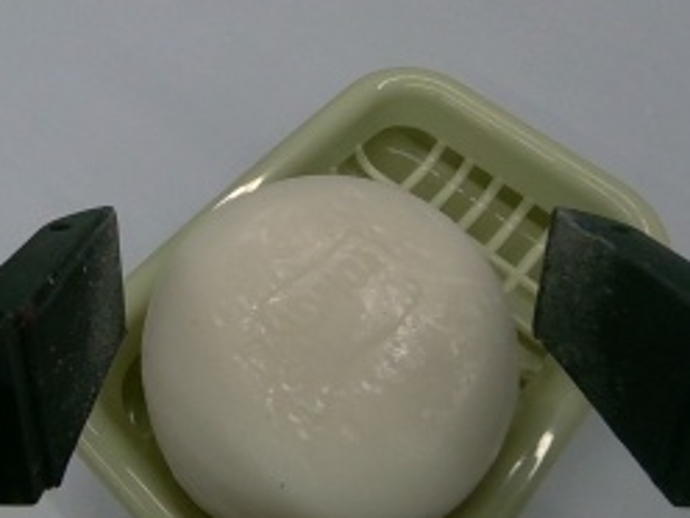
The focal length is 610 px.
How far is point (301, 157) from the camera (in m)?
0.145
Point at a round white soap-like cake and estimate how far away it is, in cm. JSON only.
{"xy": [332, 363], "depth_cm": 9.8}
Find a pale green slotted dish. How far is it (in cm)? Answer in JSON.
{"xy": [410, 132], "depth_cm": 16.0}
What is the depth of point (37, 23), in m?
0.213
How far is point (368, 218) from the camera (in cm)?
11.1
